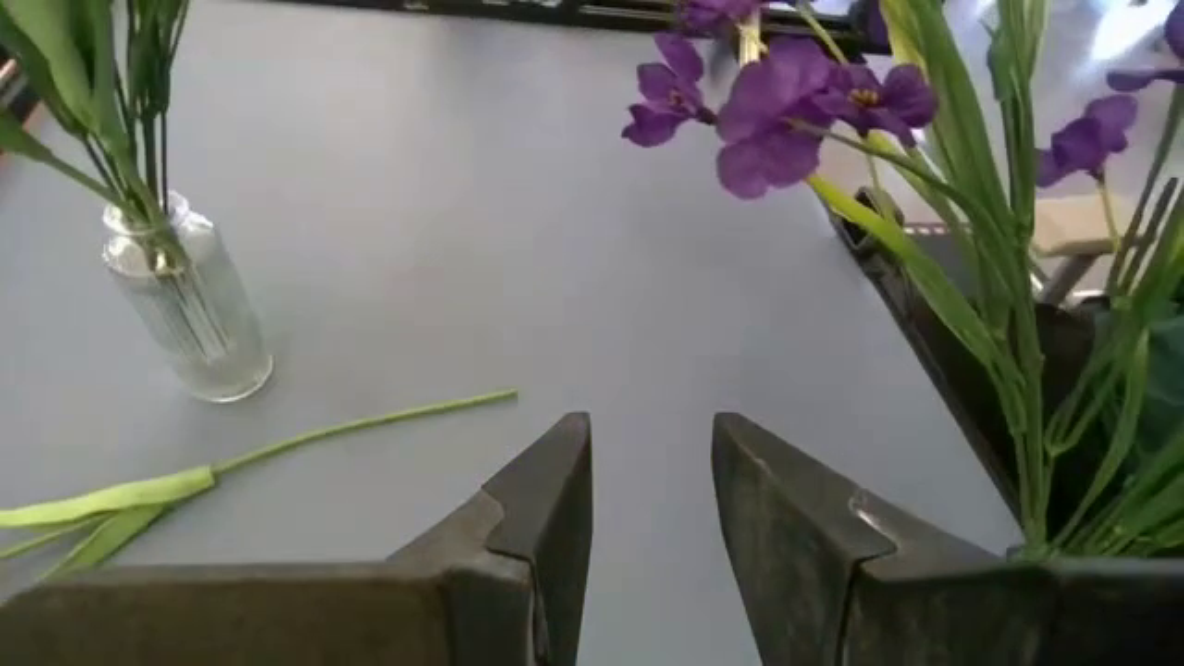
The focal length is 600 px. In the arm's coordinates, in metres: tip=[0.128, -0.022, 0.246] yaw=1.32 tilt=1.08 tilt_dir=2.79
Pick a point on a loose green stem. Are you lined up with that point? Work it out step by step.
Loose green stem: pixel (278, 448)
Going straight down, the gripper lands: below the picture
Offset right in the picture ≈ -0.158 m
Offset up in the picture ≈ 0.129 m
Picture right, in the arm's axes = (cos(yaw), sin(yaw)) = (cos(1.32), sin(1.32)) = (0.248, 0.969)
Picture up, in the arm's axes = (-sin(yaw), cos(yaw)) = (-0.969, 0.248)
Move = offset right × picture right + offset up × picture up = -0.158 × (0.248, 0.969) + 0.129 × (-0.969, 0.248) = (-0.164, -0.121) m
New position = tip + move = (0.128, -0.022) + (-0.164, -0.121) = (-0.036, -0.143) m
Length of the move = √((-0.164)² + (-0.121)²) = 0.204 m
Lined up (within 0.02 m)? 0.204 ≥ 0.02, so no
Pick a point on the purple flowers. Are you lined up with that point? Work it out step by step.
Purple flowers: pixel (777, 93)
Going straight down, the gripper lands: below the picture
Offset right in the picture ≈ 0.024 m
Offset up in the picture ≈ 0.072 m
Picture right, in the arm's axes = (cos(yaw), sin(yaw)) = (cos(1.32), sin(1.32)) = (0.248, 0.969)
Picture up, in the arm's axes = (-sin(yaw), cos(yaw)) = (-0.969, 0.248)
Move = offset right × picture right + offset up × picture up = 0.024 × (0.248, 0.969) + 0.072 × (-0.969, 0.248) = (-0.064, 0.041) m
New position = tip + move = (0.128, -0.022) + (-0.064, 0.041) = (0.064, 0.019) m
Length of the move = √((-0.064)² + 0.041²) = 0.076 m
Lined up (within 0.02 m)? 0.076 ≥ 0.02, so no
